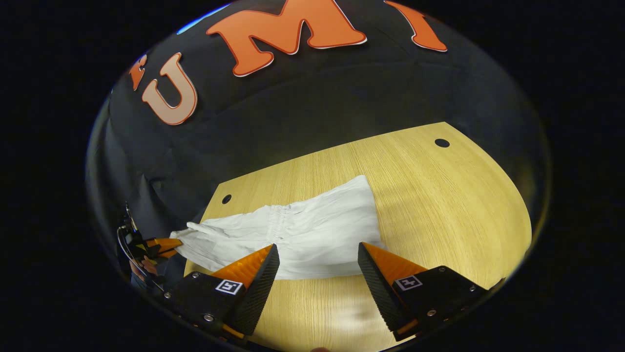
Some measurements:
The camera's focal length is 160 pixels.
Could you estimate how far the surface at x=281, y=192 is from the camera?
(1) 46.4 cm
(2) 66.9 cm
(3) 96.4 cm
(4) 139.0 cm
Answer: (1)
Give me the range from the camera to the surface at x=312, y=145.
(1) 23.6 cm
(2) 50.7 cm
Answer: (2)
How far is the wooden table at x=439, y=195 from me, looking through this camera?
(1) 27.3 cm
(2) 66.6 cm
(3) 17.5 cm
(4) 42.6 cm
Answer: (1)
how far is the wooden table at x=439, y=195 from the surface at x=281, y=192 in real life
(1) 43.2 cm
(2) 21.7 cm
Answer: (1)
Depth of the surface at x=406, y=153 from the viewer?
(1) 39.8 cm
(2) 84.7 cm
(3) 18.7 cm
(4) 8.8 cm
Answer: (1)
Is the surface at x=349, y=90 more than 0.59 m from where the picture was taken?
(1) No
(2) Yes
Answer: (1)
